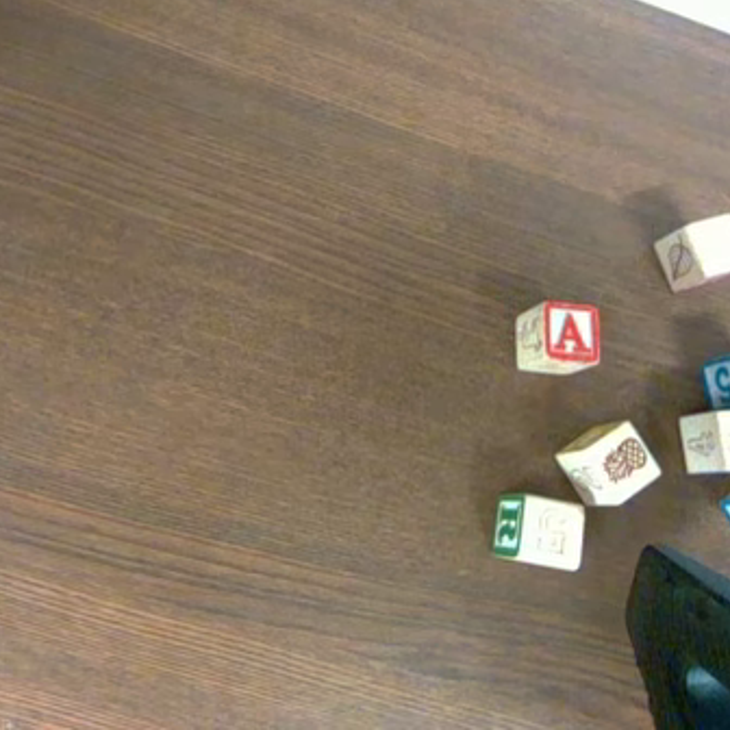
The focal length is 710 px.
Operator: How much does the wrist need to advance for the fingertips to be even with the block near <559, 335>? Measure in cm. Number only.
Robot: 24.9
Operator: Relative to the hand, does the block near <559, 335> fall on the left or right?
Robot: right
